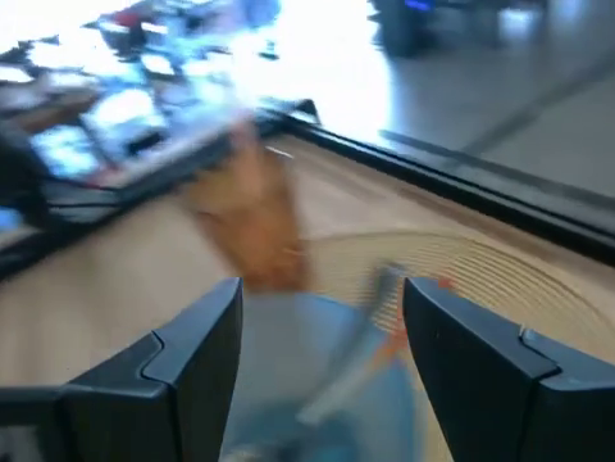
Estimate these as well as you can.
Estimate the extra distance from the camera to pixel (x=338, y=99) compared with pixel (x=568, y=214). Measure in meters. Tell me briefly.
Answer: Roughly 2.67 metres.
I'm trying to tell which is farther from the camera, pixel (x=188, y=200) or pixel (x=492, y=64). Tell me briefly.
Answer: The more distant is pixel (x=492, y=64).
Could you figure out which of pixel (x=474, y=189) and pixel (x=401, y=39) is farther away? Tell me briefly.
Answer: Pixel (x=401, y=39) is more distant.
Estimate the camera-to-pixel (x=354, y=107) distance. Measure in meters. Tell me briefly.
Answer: Close to 2.82 metres.
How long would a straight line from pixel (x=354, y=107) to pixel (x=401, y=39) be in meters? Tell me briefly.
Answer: Straight line: 0.89 metres.
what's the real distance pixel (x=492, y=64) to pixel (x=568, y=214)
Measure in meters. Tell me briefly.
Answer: About 2.81 metres apart.
